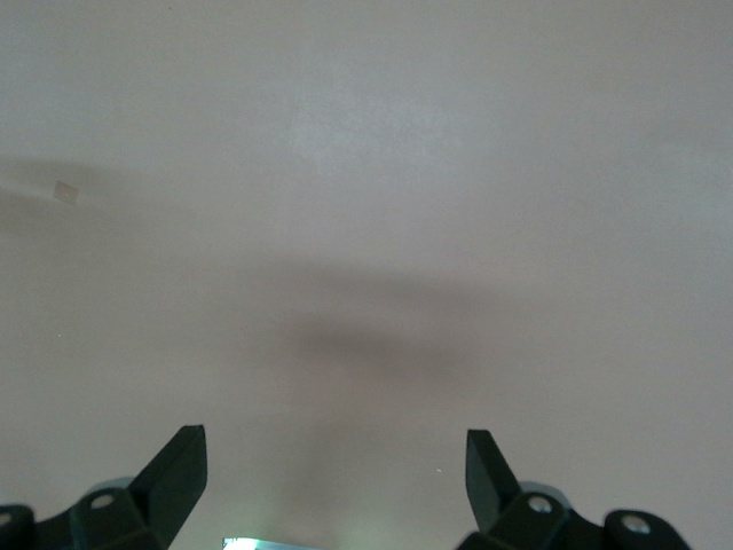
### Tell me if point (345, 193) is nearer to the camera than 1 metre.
yes

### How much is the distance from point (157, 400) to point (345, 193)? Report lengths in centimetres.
38.7 centimetres

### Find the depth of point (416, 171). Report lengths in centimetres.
55.1 centimetres

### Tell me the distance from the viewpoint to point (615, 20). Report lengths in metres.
0.514 metres

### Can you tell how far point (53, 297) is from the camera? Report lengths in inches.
23.0 inches

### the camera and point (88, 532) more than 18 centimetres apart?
no

